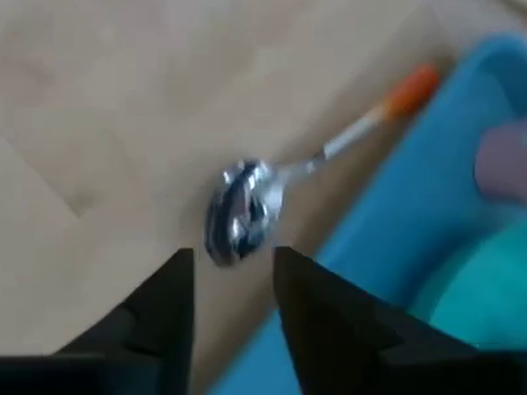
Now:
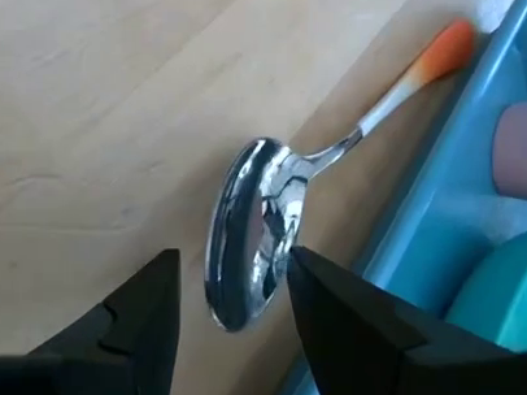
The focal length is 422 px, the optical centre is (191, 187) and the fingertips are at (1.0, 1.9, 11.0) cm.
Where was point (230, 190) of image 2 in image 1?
[221, 189]
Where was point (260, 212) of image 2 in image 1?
[243, 203]
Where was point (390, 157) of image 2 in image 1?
[362, 169]
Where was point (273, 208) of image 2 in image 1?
[254, 201]
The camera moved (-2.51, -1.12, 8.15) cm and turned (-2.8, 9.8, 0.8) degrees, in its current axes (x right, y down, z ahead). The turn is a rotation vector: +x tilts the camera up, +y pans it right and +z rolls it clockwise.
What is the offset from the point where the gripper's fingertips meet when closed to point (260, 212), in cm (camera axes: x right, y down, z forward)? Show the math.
Match in image 1: (243, 203)
Lens distortion: small
Corrected for the turn = (243, 203) rotated by (2.8, -9.8, -0.8) degrees = (171, 182)
Parallax in x = 171 - 260 = -89 px
Pixels from centre = 171 - 191 = -20 px
Depth = (focal length * move right - pixels from centre * move ahead) / parallax = (422 * (-2.51) - (-20) * 8.15) / (-89) = (-1059.22 - (-163)) / (-89) = -896.22 / (-89) = 10.1 cm
Right of the camera = (x - centre x) * depth / focal length = (260 - 191) * 10.1 / 422 = 1.7 cm
Down from the camera = (y - centre y) * depth / focal length = (212 - 187) * 10.1 / 422 = 0.6 cm
Offset = (right, down, depth) - fingertips = (1.7, 0.6, 10.1) - (1.0, 1.9, 11.0) = (0.7, -1.3, -0.9) cm
Is that point where the fingertips would close? maybe
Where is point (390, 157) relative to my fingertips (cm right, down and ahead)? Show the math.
Match in image 1: (362, 169)
Lens distortion: small
Corrected for the turn = (362, 169) rotated by (2.8, -9.8, -0.8) degrees = (283, 148)
Parallax in x = 283 - 390 = -107 px
Pixels from centre = 283 - 191 = 92 px
Depth = (focal length * move right - pixels from centre * move ahead) / parallax = (422 * (-2.51) - 92 * 8.15) / (-107) = (-1059.22 - 749.8) / (-107) = -1809.02 / (-107) = 16.9 cm
Right of the camera = (x - centre x) * depth / focal length = (390 - 191) * 16.9 / 422 = 8.0 cm
Down from the camera = (y - centre y) * depth / focal length = (157 - 187) * 16.9 / 422 = -1.2 cm
Offset = (right, down, depth) - fingertips = (8.0, -1.2, 16.9) - (1.0, 1.9, 11.0) = (7.0, -3.1, 5.9) cm
Is that point where the fingertips would close? no
